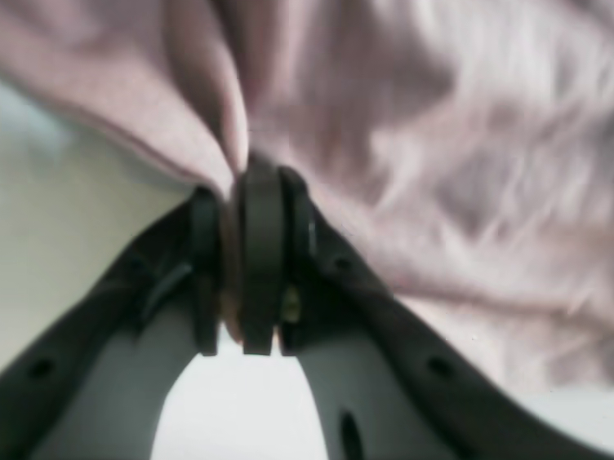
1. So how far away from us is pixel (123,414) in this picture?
7.0 cm
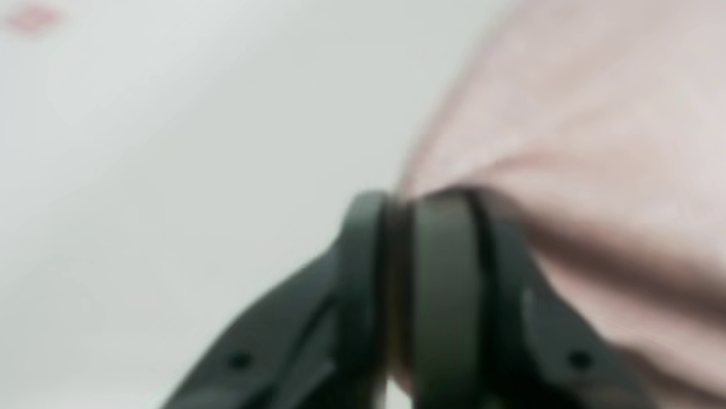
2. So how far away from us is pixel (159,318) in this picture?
30.1 cm
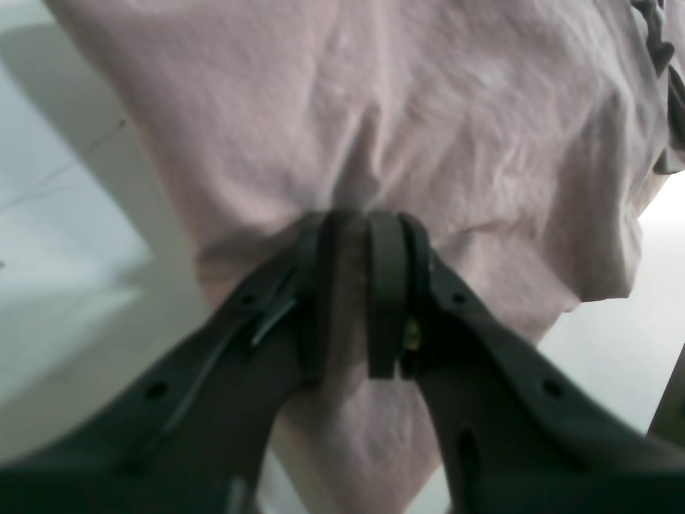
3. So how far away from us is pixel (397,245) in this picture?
9.5 cm
